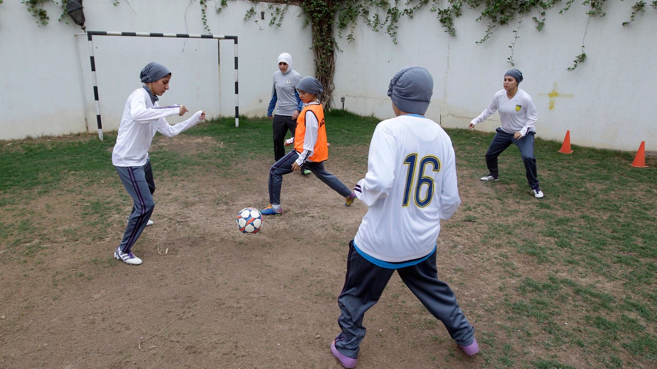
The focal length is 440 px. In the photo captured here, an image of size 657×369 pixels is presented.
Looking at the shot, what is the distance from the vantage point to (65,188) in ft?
21.2

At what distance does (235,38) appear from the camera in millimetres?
10469

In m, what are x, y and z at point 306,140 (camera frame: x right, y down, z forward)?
(-0.25, -0.52, 5.21)

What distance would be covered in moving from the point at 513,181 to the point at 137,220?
563 centimetres

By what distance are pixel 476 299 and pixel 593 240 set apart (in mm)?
2116

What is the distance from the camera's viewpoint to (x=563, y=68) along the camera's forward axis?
361 inches

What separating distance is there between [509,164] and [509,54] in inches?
126

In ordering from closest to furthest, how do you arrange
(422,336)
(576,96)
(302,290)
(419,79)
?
(419,79)
(422,336)
(302,290)
(576,96)

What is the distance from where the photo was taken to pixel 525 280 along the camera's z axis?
417cm

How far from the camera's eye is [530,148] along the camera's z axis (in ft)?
21.2

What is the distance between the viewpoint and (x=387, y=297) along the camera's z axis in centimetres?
387

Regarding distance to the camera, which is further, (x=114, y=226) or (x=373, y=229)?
(x=114, y=226)

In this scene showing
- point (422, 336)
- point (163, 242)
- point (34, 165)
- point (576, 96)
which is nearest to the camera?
point (422, 336)

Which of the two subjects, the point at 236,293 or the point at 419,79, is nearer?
the point at 419,79

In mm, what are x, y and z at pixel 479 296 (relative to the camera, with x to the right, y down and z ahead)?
(1335, 990, 3902)

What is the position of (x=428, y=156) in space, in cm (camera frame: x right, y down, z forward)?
(59, -17, 260)

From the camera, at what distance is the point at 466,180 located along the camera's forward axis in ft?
23.9

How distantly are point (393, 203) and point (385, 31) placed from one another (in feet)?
34.5

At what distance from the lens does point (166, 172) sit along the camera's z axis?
24.2ft

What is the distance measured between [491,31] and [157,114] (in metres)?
8.60

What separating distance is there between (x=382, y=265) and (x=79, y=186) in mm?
5569

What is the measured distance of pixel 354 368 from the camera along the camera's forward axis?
302 cm

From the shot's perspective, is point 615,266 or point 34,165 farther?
point 34,165
